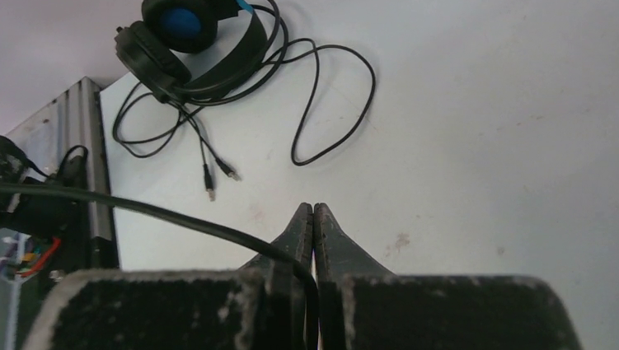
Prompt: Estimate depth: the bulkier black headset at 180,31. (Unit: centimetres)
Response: 50.4cm

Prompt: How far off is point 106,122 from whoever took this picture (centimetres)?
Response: 54.6cm

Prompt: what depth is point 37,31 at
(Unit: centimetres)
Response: 57.0cm

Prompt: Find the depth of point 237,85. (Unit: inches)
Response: 17.3in

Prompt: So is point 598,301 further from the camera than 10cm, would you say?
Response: yes

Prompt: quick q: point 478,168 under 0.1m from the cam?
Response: no

